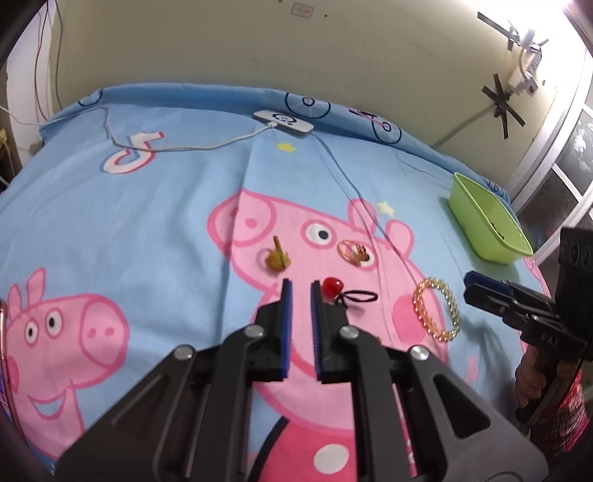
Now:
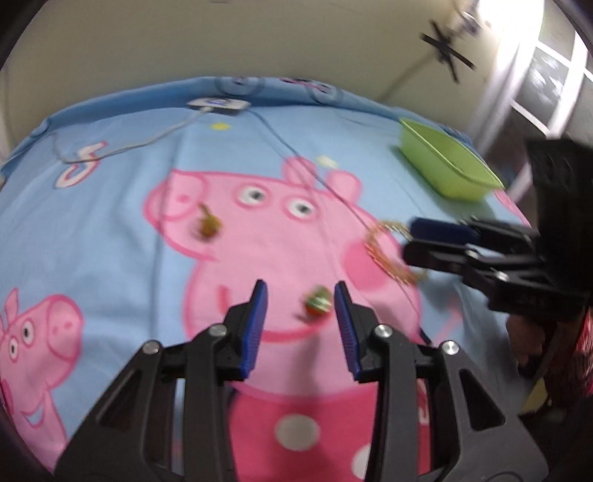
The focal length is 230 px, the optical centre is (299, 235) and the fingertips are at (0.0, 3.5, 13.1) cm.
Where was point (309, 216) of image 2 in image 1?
[368, 264]
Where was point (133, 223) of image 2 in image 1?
[195, 237]
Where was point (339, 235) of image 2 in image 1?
[392, 287]
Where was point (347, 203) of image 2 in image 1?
[401, 255]
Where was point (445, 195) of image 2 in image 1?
[482, 256]
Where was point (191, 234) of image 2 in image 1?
[258, 265]
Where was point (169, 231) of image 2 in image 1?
[236, 257]
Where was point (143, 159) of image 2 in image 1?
[207, 166]
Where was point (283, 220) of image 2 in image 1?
[345, 264]
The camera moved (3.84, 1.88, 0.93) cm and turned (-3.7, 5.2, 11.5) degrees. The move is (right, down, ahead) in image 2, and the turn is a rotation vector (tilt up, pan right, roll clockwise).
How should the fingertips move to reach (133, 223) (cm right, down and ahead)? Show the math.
Match in image 1: (195, 237)
Lens distortion: too large to triangulate
Depth ≈ 14.9 cm
Right of the camera ≈ -13.4 cm
Down from the camera ≈ -1.0 cm
From the fingertips = (right, down, depth) - fingertips = (-13.4, -1.0, 14.9) - (0.0, 3.5, 13.1) = (-13.4, -4.5, 1.8) cm
Between the fingers? no
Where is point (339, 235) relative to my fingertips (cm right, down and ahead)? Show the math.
Match in image 1: (392, 287)
Lens distortion: too large to triangulate
Depth ≈ 18.8 cm
Right of the camera = (x - centre x) · depth / focal length = (339 - 299) · 18.8 / 230 = 3.3 cm
Down from the camera = (y - centre y) · depth / focal length = (235 - 235) · 18.8 / 230 = 0.0 cm
From the fingertips = (right, down, depth) - fingertips = (3.3, 0.0, 18.8) - (0.0, 3.5, 13.1) = (3.3, -3.5, 5.7) cm
Between the fingers? no
